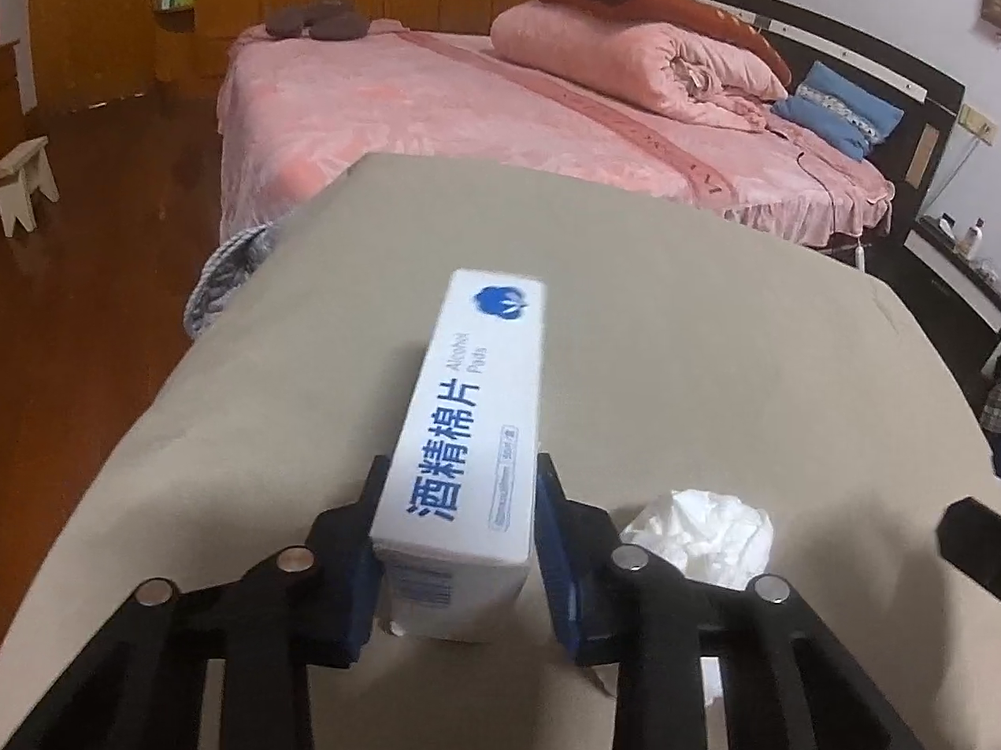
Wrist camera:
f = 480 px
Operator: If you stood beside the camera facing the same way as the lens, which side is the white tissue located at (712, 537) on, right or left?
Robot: Right.
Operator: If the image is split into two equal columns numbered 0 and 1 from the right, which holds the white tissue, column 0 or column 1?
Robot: Column 0.
